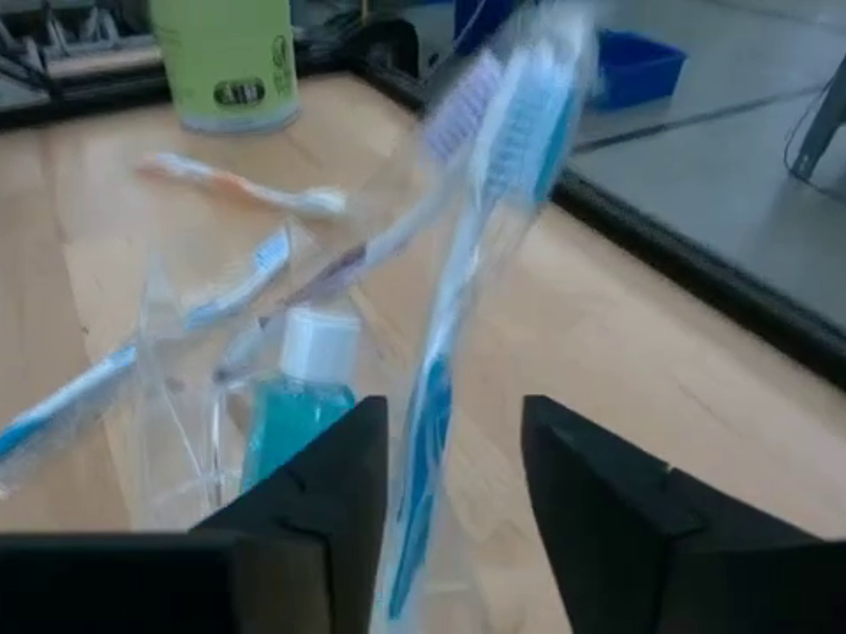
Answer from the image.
The teal tube @ (295, 411) lies to the gripper's left.
Looking through the camera, the teal tube @ (295, 411) is about 0.17 m away.
